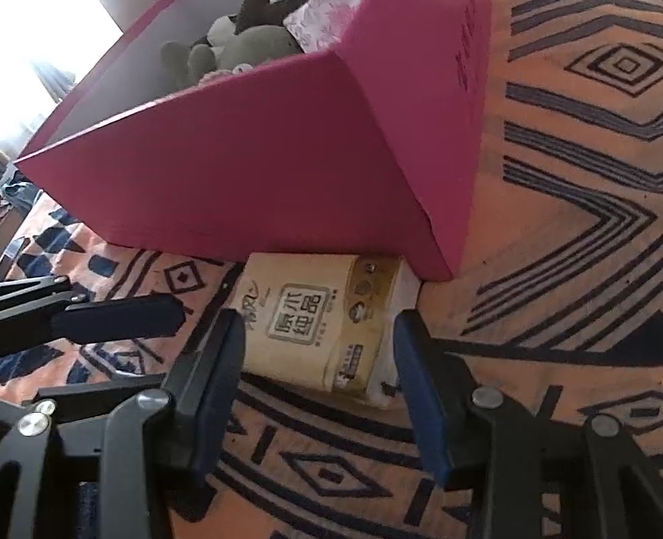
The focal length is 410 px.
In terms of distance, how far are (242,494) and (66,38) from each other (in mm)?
2663

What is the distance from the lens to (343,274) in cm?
14.9

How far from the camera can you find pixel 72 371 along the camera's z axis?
0.238 metres

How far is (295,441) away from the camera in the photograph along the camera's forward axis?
150mm

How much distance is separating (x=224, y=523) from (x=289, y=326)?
8.8cm

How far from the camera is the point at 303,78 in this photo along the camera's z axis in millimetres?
86

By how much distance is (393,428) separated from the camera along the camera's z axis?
0.446 feet

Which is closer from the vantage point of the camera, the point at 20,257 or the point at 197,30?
the point at 197,30

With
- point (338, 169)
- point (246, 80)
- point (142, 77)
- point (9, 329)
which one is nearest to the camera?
point (246, 80)

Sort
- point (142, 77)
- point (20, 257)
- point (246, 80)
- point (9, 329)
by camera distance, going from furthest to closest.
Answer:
point (20, 257) → point (142, 77) → point (9, 329) → point (246, 80)

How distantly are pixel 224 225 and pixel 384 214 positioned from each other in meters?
0.080

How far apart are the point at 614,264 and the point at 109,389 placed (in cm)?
17.4

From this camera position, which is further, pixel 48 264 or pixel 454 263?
pixel 48 264

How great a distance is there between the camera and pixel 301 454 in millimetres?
146

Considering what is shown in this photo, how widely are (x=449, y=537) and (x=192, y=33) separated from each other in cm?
43.2

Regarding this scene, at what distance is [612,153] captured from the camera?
5.58 inches

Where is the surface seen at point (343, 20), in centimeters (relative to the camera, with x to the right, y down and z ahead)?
(0.8, -14.7, 21.4)

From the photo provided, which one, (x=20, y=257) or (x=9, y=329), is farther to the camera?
(x=20, y=257)

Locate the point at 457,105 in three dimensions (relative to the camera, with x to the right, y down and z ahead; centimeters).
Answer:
(5.0, -6.3, 14.7)

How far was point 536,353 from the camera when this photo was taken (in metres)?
0.125

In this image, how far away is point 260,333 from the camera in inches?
6.06

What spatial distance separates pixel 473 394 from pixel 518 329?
0.207 ft

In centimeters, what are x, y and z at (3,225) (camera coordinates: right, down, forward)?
(-164.4, -16.3, 158.6)
